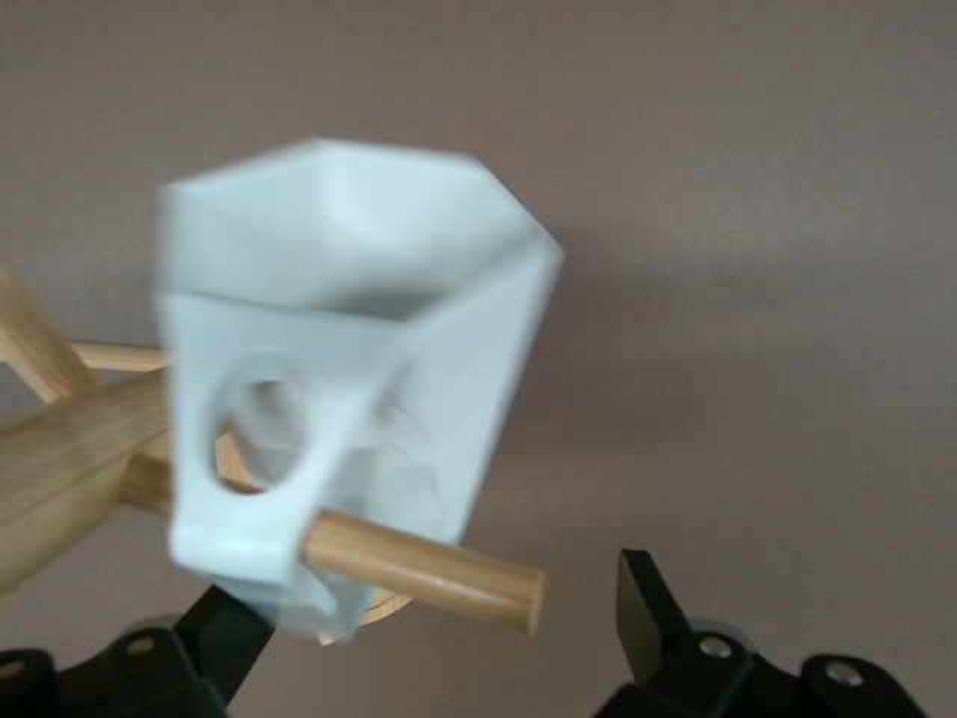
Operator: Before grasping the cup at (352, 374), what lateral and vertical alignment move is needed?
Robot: 13 mm left / 66 mm up
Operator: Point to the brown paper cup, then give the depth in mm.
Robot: No brown paper cup in this image
